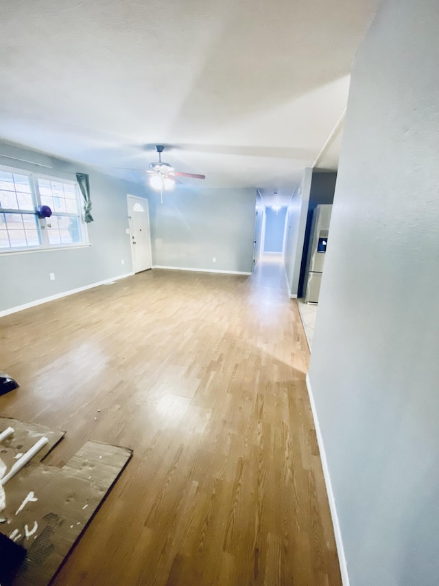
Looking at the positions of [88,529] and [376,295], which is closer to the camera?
[376,295]

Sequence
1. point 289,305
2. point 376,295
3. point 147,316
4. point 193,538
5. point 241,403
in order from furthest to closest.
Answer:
point 289,305, point 147,316, point 241,403, point 193,538, point 376,295

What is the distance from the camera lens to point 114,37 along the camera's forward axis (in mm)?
1411

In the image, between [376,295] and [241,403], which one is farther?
[241,403]

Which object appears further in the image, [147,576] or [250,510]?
[250,510]

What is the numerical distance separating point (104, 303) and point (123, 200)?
3082mm

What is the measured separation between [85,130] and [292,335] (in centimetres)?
372

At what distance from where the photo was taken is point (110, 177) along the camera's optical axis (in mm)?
5473

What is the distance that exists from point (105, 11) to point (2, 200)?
3388 millimetres

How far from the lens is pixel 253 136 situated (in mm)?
2850

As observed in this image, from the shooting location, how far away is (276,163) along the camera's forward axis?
13.1ft

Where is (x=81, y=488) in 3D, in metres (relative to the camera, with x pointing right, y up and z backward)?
(-0.78, -1.10, -1.31)

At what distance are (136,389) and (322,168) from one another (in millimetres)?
4626

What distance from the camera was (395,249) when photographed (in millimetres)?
821

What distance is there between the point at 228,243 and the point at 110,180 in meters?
3.44

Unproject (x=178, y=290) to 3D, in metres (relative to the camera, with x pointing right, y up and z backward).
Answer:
(-0.92, 0.06, -5.26)

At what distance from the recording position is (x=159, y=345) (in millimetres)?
2879

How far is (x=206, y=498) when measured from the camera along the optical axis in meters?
1.29

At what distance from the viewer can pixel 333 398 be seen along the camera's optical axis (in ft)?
4.65

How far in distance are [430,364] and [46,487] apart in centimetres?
191

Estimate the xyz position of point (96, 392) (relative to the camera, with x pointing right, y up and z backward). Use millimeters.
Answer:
(-1087, -878, -2062)

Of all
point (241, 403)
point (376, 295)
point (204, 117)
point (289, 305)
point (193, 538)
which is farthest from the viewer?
point (289, 305)

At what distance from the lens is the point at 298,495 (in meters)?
1.32
